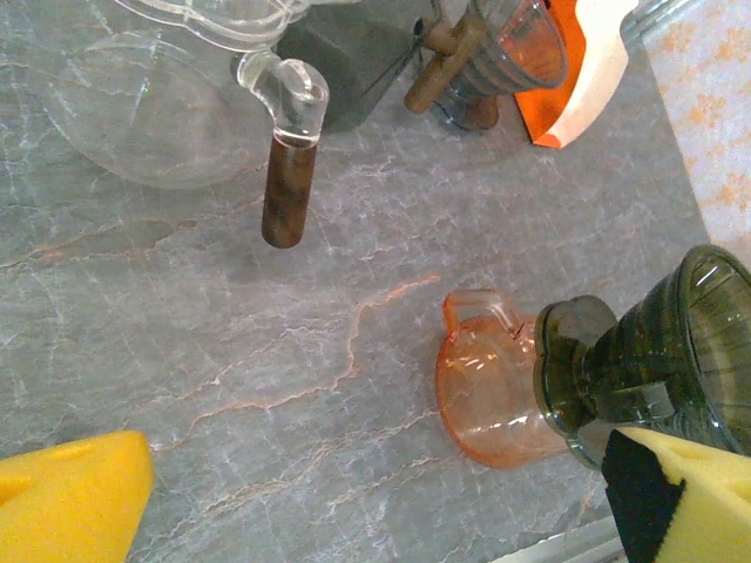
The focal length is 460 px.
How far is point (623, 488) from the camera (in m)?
0.087
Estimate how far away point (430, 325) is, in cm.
32.4
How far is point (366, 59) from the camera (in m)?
0.259
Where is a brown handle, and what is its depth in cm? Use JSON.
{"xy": [290, 163], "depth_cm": 20.4}
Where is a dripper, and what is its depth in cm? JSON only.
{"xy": [665, 368], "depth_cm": 18.1}
